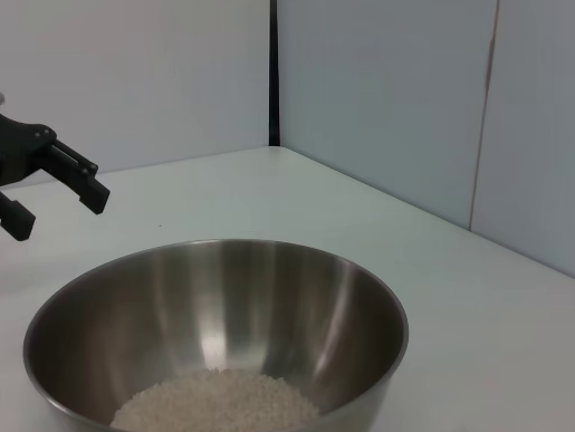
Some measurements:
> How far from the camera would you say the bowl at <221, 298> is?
Roughly 50.1cm from the viewpoint.
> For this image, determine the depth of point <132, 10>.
About 85.0cm.
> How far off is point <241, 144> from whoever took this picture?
Estimated at 101.0cm.
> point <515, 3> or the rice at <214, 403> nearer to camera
The rice at <214, 403> sits closer.
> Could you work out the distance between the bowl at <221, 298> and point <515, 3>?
Around 38.7cm, point to point.
